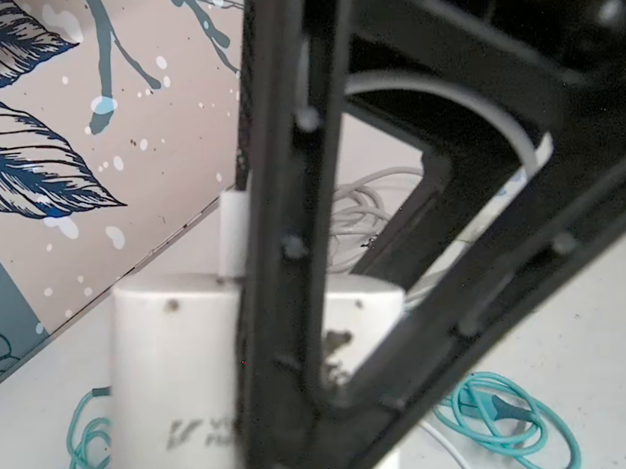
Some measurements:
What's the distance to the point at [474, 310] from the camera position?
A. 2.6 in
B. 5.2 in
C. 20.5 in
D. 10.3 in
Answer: A.
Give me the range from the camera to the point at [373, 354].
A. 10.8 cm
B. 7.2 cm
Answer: B.
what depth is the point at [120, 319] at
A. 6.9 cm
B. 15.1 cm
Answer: A.
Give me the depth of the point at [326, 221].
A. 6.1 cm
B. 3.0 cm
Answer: A.
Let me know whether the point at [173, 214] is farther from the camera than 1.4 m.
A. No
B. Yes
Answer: A.
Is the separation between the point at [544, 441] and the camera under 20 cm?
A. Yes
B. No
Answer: B.
